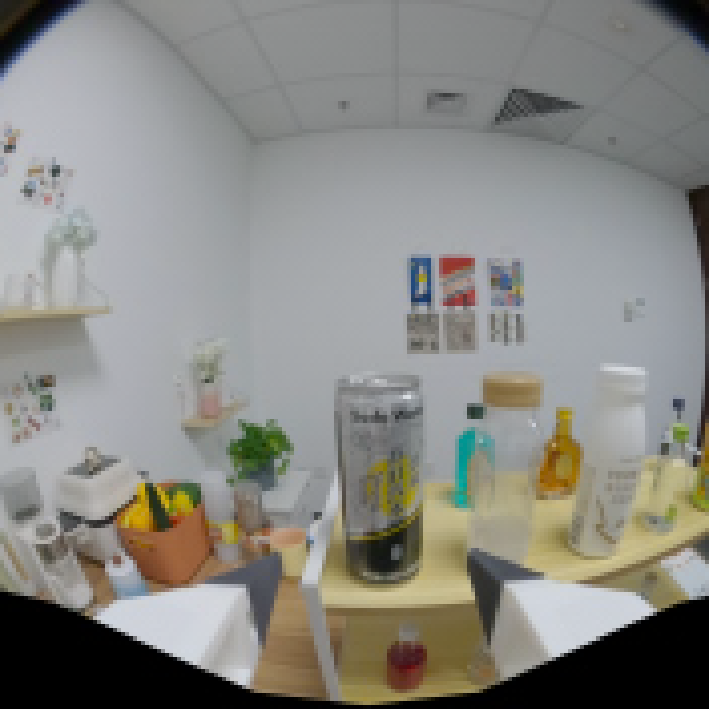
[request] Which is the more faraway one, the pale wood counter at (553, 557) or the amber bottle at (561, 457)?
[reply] The farther one is the amber bottle.
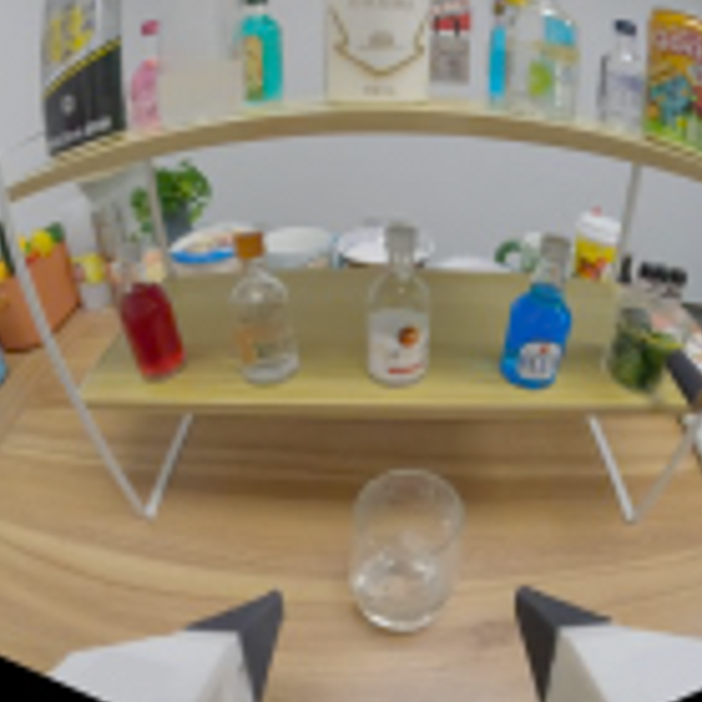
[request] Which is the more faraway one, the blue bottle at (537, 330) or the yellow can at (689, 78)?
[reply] The farther one is the blue bottle.
